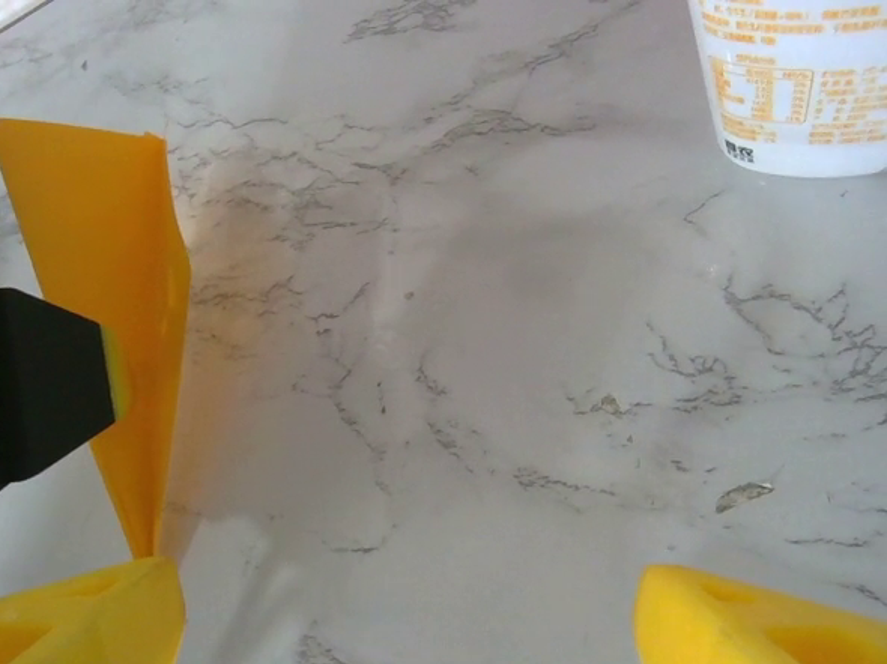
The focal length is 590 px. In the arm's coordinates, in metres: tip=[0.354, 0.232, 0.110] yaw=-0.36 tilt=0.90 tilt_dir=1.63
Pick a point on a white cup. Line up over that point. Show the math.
White cup: at (797, 77)
Spot straight below the gripper: (559, 595)
Offset right in the picture ≈ 0.078 m
Offset up in the picture ≈ 0.111 m
Picture right, in the arm's axes = (cos(yaw), sin(yaw)) = (cos(-0.36), sin(-0.36)) = (0.936, -0.352)
Picture up, in the arm's axes = (-sin(yaw), cos(yaw)) = (0.352, 0.936)
Move = offset right * picture right + offset up * picture up = 0.078 * (0.936, -0.352) + 0.111 * (0.352, 0.936) = (0.112, 0.076) m
Goal = tip + move = (0.354, 0.232) + (0.112, 0.076) = (0.466, 0.308) m
Distance to move = sqrt(0.112^2 + 0.076^2) = 0.135 m
Lined up already (within 0.02 m)? 0.135 >= 0.02, so no
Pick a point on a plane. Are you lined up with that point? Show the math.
Plane: at (93, 272)
Spot straight below the gripper: (559, 595)
Offset right in the picture ≈ -0.150 m
Offset up in the picture ≈ 0.112 m
Picture right, in the arm's axes = (cos(yaw), sin(yaw)) = (cos(-0.36), sin(-0.36)) = (0.936, -0.352)
Picture up, in the arm's axes = (-sin(yaw), cos(yaw)) = (0.352, 0.936)
Move = offset right * picture right + offset up * picture up = -0.150 * (0.936, -0.352) + 0.112 * (0.352, 0.936) = (-0.101, 0.158) m
Goal = tip + move = (0.354, 0.232) + (-0.101, 0.158) = (0.253, 0.390) m
Distance to move = sqrt((-0.101)^2 + 0.158^2) = 0.188 m
Lined up (within 0.02 m)? 0.188 >= 0.02, so no
